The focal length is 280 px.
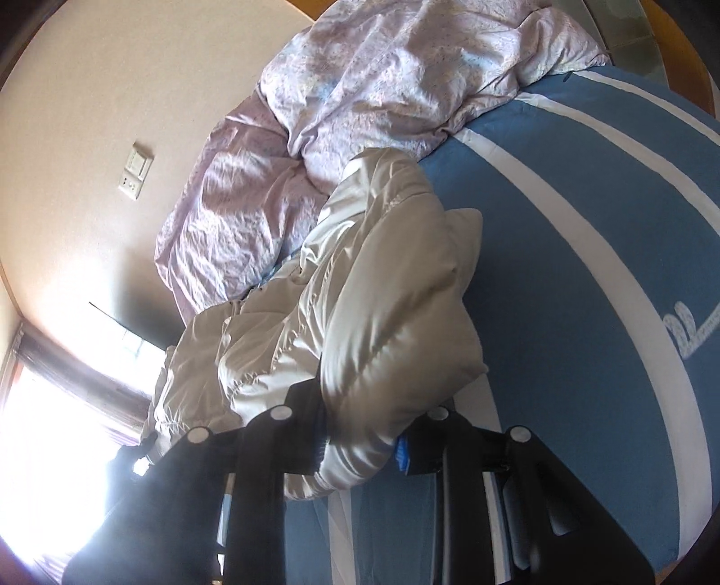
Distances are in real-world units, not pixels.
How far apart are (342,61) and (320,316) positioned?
0.417 m

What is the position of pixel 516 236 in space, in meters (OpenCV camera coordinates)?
(0.137, -0.050, 0.210)

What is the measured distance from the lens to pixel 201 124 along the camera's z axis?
47.1 cm

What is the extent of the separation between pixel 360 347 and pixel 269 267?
19.06 inches

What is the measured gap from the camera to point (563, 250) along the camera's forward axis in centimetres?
17.1

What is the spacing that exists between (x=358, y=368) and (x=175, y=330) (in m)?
1.367

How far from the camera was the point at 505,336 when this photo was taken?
0.178 metres

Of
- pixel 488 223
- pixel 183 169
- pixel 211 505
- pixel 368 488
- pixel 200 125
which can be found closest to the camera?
pixel 211 505

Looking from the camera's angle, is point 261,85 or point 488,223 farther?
point 261,85

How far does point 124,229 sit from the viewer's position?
674mm

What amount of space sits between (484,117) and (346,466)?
0.458 meters

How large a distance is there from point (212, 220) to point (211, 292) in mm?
176

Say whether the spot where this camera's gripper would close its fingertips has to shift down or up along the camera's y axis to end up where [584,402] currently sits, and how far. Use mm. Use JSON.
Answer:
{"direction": "down", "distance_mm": 29}

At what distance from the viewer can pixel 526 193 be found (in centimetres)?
22.1

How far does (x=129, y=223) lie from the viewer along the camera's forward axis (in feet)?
2.156

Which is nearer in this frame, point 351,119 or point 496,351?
point 496,351

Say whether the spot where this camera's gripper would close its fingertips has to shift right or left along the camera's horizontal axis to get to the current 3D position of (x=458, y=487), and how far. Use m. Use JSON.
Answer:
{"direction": "right", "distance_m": 0.023}

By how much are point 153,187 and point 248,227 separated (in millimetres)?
425

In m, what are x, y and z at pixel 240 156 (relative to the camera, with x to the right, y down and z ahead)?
(-0.220, -0.256, 0.437)

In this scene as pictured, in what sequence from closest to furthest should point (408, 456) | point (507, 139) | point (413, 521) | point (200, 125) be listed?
point (408, 456)
point (413, 521)
point (507, 139)
point (200, 125)

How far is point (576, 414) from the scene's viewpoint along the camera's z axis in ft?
0.379

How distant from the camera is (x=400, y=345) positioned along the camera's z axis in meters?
0.085

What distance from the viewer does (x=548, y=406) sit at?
5.19 inches

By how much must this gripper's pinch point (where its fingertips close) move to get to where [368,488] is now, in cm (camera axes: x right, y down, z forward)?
(0.7, 12.0, 5.3)

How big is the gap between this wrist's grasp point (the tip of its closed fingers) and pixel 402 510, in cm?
12.8

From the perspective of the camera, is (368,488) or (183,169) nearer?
(368,488)

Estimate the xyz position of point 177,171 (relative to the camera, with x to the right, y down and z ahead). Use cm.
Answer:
(-47.4, -31.9, 55.4)
